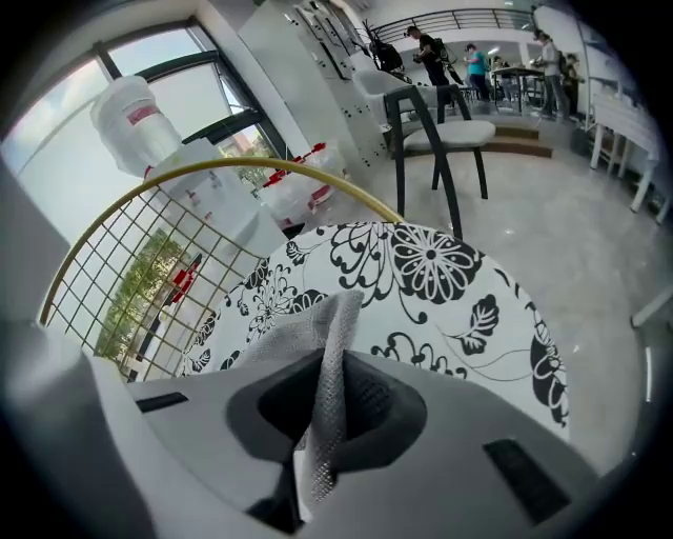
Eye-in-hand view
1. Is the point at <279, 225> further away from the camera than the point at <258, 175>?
nope
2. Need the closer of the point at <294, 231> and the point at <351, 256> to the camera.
point at <351, 256>
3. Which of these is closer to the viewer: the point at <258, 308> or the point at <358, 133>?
point at <258, 308>
